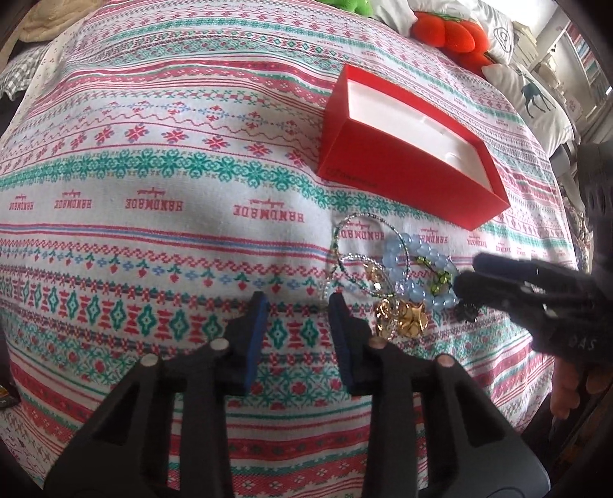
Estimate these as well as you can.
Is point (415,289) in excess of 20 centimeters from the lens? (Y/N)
N.

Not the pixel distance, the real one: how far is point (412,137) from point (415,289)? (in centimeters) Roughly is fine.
Close to 12 centimeters.

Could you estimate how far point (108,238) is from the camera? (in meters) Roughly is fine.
Roughly 0.11 meters from the viewpoint.

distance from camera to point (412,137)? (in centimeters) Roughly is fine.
The depth is 17 centimeters.

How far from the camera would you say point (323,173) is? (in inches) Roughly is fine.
Close to 6 inches.

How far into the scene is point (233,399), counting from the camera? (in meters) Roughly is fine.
I'd say 0.10 meters.

